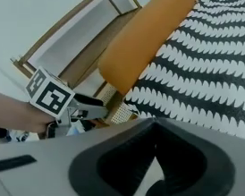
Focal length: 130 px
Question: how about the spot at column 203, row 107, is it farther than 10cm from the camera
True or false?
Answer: true

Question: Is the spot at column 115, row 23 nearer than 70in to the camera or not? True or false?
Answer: true

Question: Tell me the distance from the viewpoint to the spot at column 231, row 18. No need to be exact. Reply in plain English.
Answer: From the viewpoint of this photo, the spot at column 231, row 18 is 29cm away.

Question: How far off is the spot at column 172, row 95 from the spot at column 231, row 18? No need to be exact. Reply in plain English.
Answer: Measured point to point, the spot at column 231, row 18 and the spot at column 172, row 95 are 32cm apart.

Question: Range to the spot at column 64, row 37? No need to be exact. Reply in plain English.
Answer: In this image, the depth of the spot at column 64, row 37 is roughly 85cm.

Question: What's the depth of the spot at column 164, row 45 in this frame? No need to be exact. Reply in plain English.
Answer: The z-distance from the camera to the spot at column 164, row 45 is 40cm.

